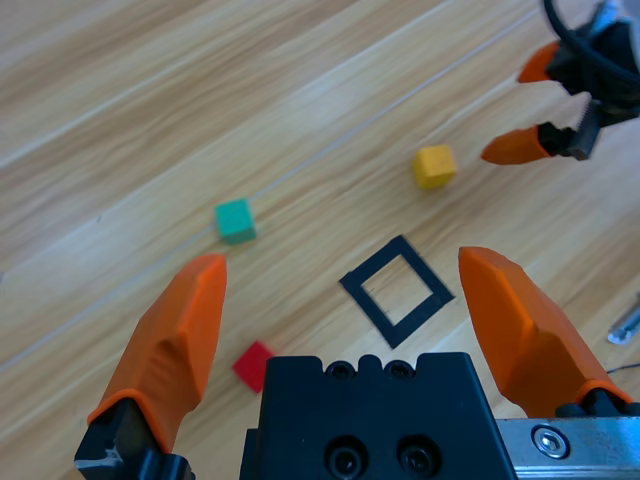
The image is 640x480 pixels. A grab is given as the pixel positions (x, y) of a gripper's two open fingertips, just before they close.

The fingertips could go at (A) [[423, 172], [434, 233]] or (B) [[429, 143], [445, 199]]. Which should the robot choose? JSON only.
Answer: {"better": "B", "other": "finger_hits_object"}

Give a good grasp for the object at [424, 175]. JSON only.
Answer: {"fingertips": [[401, 159], [458, 189]]}

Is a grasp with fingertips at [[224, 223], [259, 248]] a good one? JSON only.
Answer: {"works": false, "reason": "finger_hits_object"}

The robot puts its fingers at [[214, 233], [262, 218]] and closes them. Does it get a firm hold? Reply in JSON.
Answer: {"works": true}

